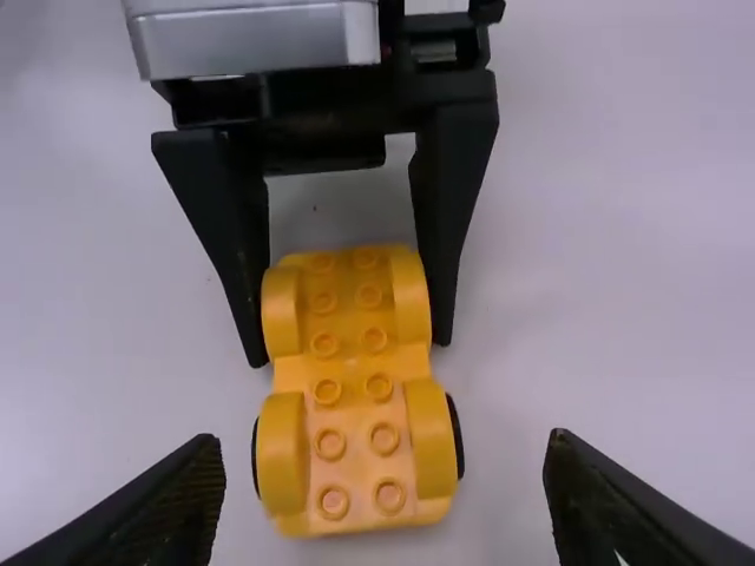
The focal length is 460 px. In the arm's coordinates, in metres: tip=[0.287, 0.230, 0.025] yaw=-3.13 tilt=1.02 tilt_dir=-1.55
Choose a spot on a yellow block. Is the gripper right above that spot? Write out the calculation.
Yellow block: at (358, 451)
Spot straight below the gripper: (386, 488)
Gap right in the image ≈ -0.008 m
Gap up in the image ≈ 0.011 m
Image right, in the arm's axes = (cos(yaw), sin(yaw)) = (cos(-3.13), sin(-3.13)) = (-1.000, -0.012)
Image up, in the arm's axes = (-sin(yaw), cos(yaw)) = (0.012, -1.000)
Move = gap right * image right + gap up * image up = -0.008 * (-1.000, -0.012) + 0.011 * (0.012, -1.000) = (0.008, -0.011) m
Goal = tip + move = (0.287, 0.230) + (0.008, -0.011) = (0.295, 0.219) m
Length of the move = sqrt(0.008^2 + (-0.011)^2) = 0.014 m
Lined up (within 0.02 m)? 0.014 < 0.02, so yes
